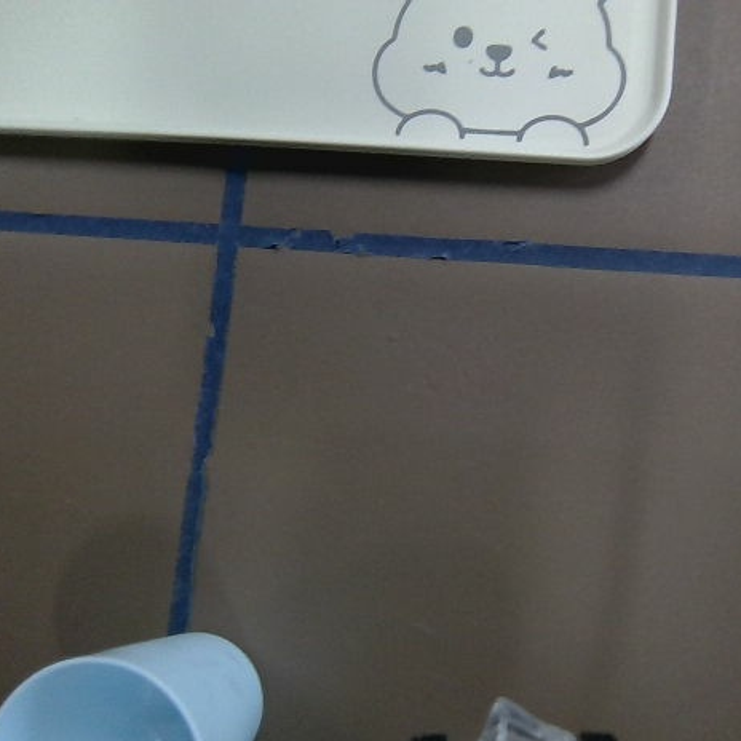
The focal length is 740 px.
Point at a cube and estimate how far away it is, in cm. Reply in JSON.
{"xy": [516, 737], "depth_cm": 20.6}
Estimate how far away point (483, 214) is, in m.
0.326
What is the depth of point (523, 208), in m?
0.324
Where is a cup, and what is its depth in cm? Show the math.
Position in the image: (122, 703)
Edges: (5, 699), (262, 699)
Size in the image = 262 - 5 = 257 px
Physical size ≈ 9.5 cm
Depth = focal length · physical size / size in the image = 740 · 9.5 / 257 = 27.4 cm
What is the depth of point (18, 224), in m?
0.349
